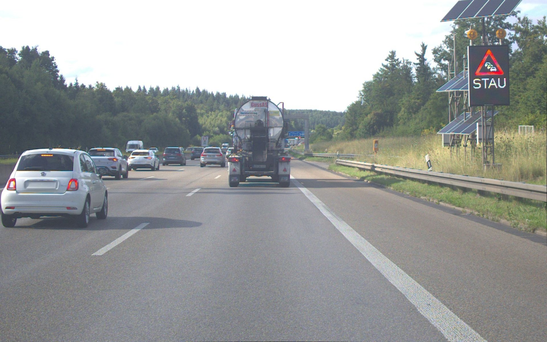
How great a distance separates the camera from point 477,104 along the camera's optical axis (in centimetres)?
3704

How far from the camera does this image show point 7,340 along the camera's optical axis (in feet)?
25.4

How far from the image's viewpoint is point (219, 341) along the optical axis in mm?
7699

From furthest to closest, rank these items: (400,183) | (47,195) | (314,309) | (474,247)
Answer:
(400,183)
(47,195)
(474,247)
(314,309)

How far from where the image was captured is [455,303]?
9.73 meters

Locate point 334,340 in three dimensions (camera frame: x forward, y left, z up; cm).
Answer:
(779, -50, -137)

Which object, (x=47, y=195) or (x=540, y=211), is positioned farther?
(x=540, y=211)

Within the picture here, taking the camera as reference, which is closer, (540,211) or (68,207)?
(68,207)

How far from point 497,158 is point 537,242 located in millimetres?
20767

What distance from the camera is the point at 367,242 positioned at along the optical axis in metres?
15.9

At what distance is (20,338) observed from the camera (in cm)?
775

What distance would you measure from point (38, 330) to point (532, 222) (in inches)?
503

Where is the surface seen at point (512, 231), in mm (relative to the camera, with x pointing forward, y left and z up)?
(18406, -4549, -1192)

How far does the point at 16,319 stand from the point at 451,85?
32.3 metres

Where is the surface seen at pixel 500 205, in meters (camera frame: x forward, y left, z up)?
(23.18, -5.43, -0.90)

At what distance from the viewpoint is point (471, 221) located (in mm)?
20625

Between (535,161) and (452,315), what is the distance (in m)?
24.4

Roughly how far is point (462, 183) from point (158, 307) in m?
19.8

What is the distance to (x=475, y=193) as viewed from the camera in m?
27.9

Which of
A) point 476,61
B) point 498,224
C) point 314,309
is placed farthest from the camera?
point 476,61

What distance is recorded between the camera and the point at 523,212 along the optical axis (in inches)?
816

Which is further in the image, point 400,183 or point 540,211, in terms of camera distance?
point 400,183

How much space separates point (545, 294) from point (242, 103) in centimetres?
2850
